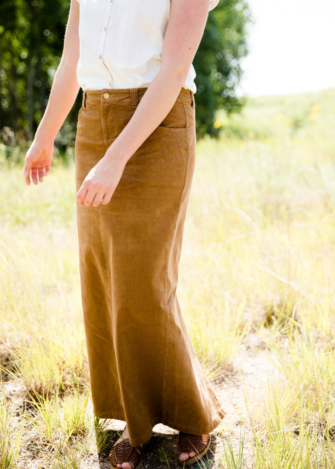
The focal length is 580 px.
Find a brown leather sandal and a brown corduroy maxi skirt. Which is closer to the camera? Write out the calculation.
Brown leather sandal: at (192, 447), depth: about 166.5 cm
Brown corduroy maxi skirt: at (140, 274), depth: about 151.3 cm
Compare the depths: 151.3 < 166.5
Closer: brown corduroy maxi skirt
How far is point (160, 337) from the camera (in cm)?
157.3
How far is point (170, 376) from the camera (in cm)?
161.1
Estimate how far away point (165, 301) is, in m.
1.566
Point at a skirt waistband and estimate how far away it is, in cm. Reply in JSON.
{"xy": [126, 96], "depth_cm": 146.7}
